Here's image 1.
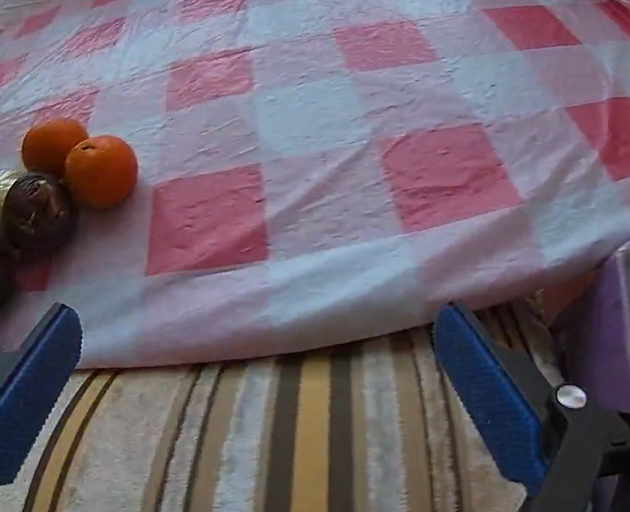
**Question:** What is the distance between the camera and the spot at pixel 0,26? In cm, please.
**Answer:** 37.2 centimetres

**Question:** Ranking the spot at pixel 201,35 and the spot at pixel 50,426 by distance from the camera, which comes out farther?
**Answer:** The spot at pixel 201,35

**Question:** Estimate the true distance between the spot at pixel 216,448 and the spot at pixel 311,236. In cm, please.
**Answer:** 9.4 centimetres

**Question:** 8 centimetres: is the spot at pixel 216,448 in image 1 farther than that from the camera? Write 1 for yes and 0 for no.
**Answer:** 1

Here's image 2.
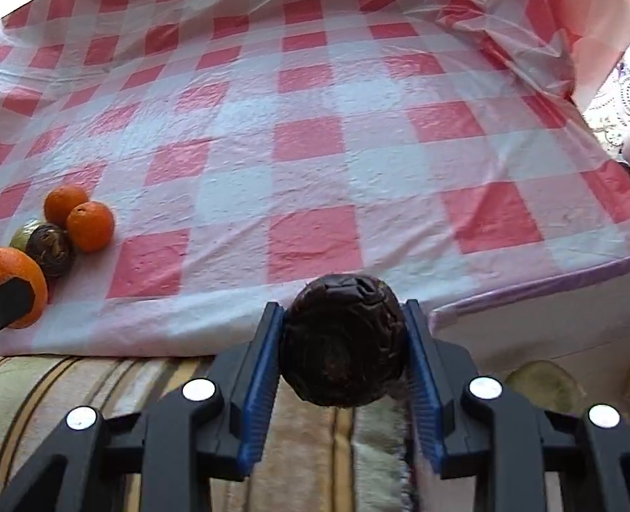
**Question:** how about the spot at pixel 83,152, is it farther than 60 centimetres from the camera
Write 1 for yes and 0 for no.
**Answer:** 0

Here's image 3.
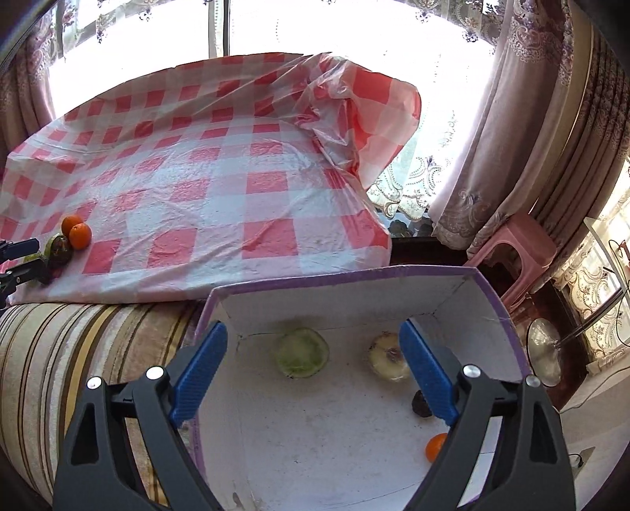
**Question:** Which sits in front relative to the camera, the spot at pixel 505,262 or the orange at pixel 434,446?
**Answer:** The orange at pixel 434,446

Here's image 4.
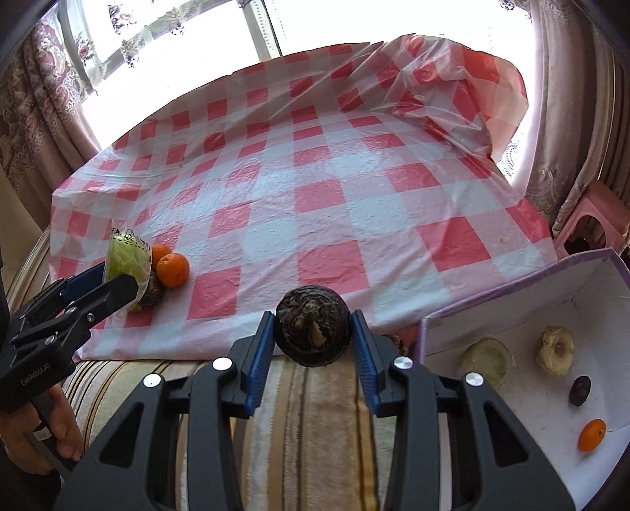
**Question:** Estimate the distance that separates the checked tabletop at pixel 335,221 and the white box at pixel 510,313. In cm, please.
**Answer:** 21.4 centimetres

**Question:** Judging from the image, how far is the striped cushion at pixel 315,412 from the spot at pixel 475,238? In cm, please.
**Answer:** 19.5 centimetres

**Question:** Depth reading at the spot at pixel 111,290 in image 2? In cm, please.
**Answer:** 24.9 centimetres

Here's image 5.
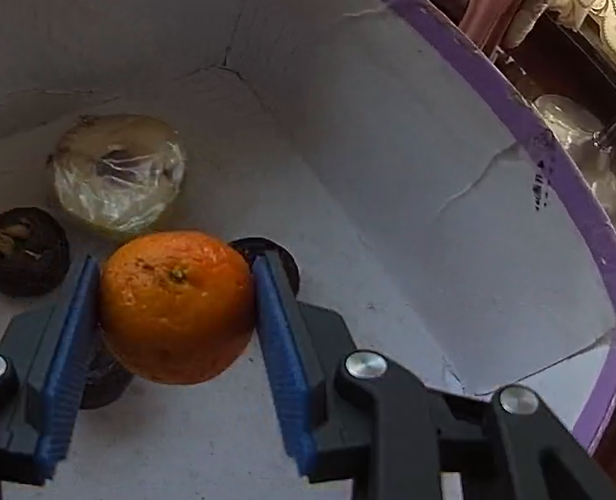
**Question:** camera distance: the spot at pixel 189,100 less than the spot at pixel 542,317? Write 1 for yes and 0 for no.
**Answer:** 0

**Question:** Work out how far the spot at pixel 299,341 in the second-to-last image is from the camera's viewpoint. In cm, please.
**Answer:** 10.6 centimetres

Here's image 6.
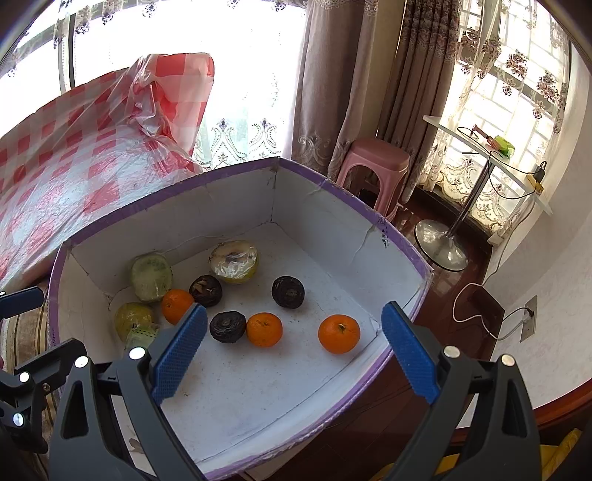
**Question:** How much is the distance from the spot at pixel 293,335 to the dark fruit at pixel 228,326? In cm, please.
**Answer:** 7.5 centimetres

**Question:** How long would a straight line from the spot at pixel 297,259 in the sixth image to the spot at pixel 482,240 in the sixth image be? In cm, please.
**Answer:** 162.8 centimetres

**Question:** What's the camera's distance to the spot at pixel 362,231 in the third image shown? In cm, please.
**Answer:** 26.9 centimetres

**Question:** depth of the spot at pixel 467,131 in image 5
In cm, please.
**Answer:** 20.8 centimetres

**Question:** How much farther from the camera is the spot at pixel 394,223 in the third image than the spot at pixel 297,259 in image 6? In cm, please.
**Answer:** 88.9 centimetres

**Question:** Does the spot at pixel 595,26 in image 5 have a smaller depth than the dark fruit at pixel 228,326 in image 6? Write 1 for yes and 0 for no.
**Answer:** 0

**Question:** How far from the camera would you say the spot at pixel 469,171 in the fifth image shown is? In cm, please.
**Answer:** 21.5 centimetres

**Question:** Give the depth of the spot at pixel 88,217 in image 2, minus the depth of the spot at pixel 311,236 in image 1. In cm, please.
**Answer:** 7.3 centimetres

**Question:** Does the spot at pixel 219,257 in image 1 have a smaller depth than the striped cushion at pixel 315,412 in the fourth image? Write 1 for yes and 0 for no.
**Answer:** 0

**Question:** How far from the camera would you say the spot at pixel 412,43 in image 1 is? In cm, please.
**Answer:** 24.5 centimetres

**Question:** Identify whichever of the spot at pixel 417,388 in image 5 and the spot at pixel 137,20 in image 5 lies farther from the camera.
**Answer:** The spot at pixel 137,20 in image 5

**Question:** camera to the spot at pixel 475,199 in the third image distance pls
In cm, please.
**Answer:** 84.0 centimetres

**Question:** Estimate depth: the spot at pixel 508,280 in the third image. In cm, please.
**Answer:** 111.1 centimetres

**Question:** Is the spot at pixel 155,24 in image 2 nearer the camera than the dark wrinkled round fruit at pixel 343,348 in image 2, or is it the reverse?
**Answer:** The dark wrinkled round fruit at pixel 343,348 in image 2

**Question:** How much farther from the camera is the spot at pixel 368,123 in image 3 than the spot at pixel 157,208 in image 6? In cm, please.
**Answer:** 10.0 centimetres

